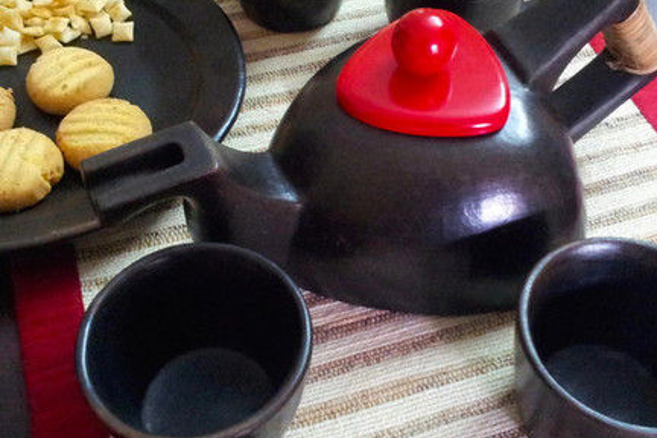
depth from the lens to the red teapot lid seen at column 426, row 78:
49 cm
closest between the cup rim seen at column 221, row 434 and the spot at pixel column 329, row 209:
The cup rim seen at column 221, row 434
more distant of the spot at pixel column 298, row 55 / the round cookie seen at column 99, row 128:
The spot at pixel column 298, row 55
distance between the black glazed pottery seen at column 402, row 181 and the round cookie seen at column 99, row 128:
15 cm
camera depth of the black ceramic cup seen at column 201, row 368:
49 cm
